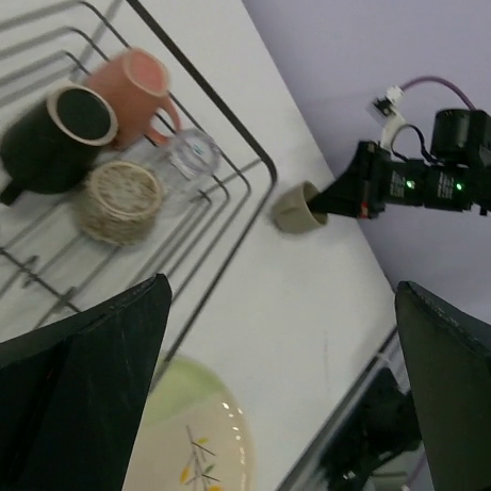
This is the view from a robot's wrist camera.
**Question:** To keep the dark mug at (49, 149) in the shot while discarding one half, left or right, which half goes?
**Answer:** right

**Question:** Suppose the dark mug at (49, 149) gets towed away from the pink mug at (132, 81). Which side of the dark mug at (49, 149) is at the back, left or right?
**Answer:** right

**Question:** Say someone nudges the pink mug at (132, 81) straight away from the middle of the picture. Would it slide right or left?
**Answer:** left

